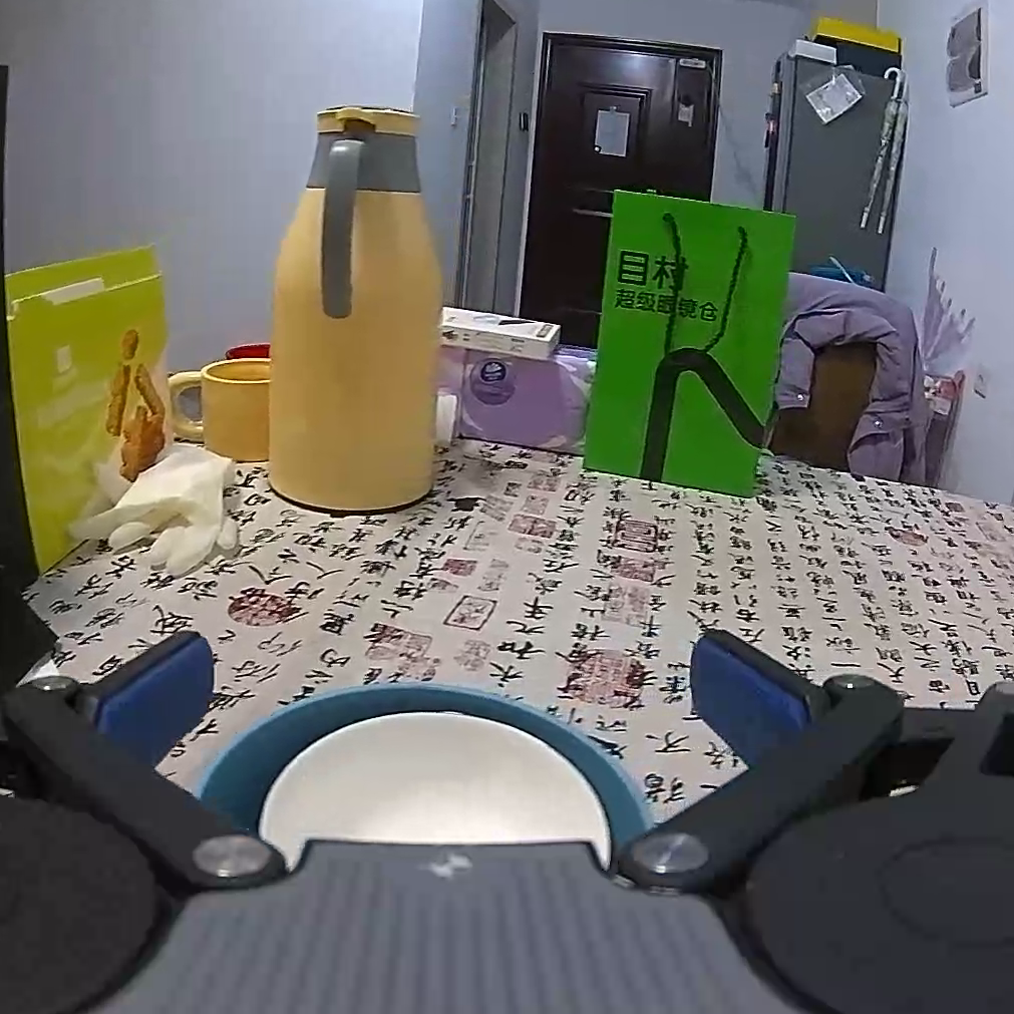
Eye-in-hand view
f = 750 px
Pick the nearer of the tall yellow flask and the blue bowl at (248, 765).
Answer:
blue bowl
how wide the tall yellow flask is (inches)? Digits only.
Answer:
5.2
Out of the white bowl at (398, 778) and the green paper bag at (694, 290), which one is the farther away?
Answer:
green paper bag
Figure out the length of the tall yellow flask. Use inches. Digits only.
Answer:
12.4
